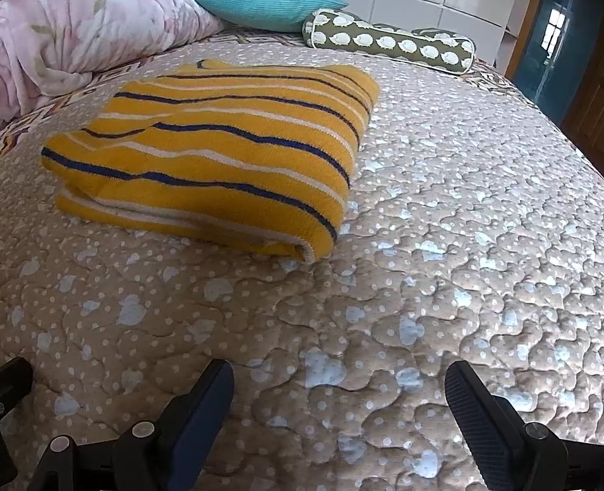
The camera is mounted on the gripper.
Report the depth value at the green patterned bolster at column 392, row 43. (in centimeters)
Along the camera's viewing axis, the green patterned bolster at column 392, row 43 is 62 centimetres out.
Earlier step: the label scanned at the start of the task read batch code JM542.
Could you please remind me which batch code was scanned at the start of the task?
Batch code JM542
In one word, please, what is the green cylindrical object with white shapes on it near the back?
Bolster
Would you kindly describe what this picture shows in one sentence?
A folded yellow cloth with navy and white stripes lies on a quilted, spotted cover, with a green patterned bolster, a teal item and pink floral fabric behind it and dark gripper fingers in the foreground.
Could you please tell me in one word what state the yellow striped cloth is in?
Folded
